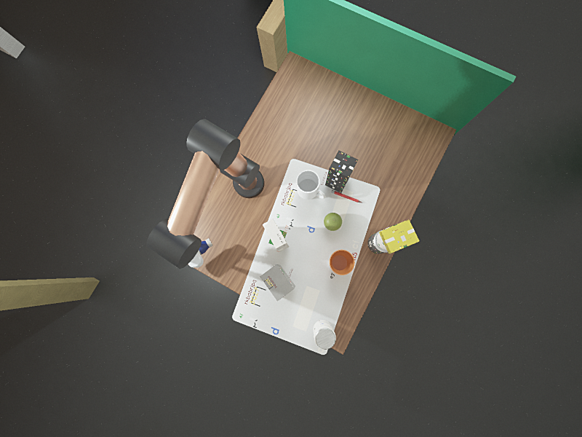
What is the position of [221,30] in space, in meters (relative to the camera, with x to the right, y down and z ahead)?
(-0.463, -1.253, 2.132)

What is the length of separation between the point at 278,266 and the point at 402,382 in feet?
4.062

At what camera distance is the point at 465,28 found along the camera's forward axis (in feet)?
6.759

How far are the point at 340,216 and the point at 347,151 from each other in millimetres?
267

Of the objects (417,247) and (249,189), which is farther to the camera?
(417,247)

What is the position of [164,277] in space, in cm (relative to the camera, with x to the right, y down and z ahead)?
(-74.5, 35.0, 188.9)

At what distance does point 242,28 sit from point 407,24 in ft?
3.553

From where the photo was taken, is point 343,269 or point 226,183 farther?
point 226,183

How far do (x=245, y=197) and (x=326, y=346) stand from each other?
1.920ft

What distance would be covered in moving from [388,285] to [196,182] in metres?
1.411

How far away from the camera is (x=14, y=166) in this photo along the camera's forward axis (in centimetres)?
204.0

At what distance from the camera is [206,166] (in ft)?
2.467

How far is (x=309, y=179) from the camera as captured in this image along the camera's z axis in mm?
1197

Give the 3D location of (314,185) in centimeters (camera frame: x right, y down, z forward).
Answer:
(8.8, -12.3, 119.3)

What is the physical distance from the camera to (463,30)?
205.8cm

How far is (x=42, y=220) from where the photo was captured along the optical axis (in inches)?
77.78

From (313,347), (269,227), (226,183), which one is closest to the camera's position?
(269,227)

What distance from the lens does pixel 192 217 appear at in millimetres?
766

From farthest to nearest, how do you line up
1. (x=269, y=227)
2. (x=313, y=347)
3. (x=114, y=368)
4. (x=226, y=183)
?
(x=114, y=368), (x=226, y=183), (x=313, y=347), (x=269, y=227)

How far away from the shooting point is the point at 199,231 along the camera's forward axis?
1190 mm

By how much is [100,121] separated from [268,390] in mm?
1939

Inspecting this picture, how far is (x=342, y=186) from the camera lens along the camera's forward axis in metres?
1.104
